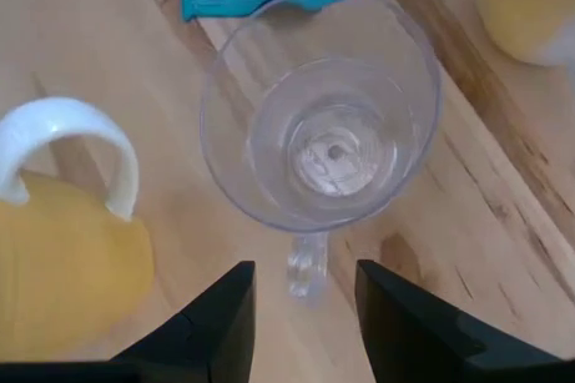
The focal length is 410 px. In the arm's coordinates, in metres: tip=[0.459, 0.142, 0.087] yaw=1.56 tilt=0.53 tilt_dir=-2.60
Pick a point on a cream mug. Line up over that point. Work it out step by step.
Cream mug: at (10, 262)
Where the gripper would land: (350, 261)
Offset right in the image ≈ -0.094 m
Offset up in the image ≈ 0.003 m
Image right, in the arm's axes = (cos(yaw), sin(yaw)) = (cos(1.56), sin(1.56)) = (0.011, 1.000)
Image up, in the arm's axes = (-sin(yaw), cos(yaw)) = (-1.000, 0.011)
Move = offset right × image right + offset up × image up = -0.094 × (0.011, 1.000) + 0.003 × (-1.000, 0.011) = (-0.004, -0.094) m
Target = tip + move = (0.459, 0.142) + (-0.004, -0.094) = (0.455, 0.048) m
Length of the move = √((-0.004)² + (-0.094)²) = 0.094 m
Lined up before the move (within 0.02 m)? 0.094 ≥ 0.02, so no
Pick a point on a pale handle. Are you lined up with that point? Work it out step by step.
Pale handle: at (307, 263)
Where the gripper would land: (350, 261)
Offset right in the image ≈ -0.021 m
Offset up in the image ≈ -0.001 m
Image right, in the arm's axes = (cos(yaw), sin(yaw)) = (cos(1.56), sin(1.56)) = (0.011, 1.000)
Image up, in the arm's axes = (-sin(yaw), cos(yaw)) = (-1.000, 0.011)
Move = offset right × image right + offset up × image up = -0.021 × (0.011, 1.000) + (-0.001) × (-1.000, 0.011) = (0.001, -0.021) m
Target = tip + move = (0.459, 0.142) + (0.001, -0.021) = (0.460, 0.121) m
Length of the move = √(0.001² + (-0.021)²) = 0.021 m
Lined up (within 0.02 m)? 0.021 ≥ 0.02, so no
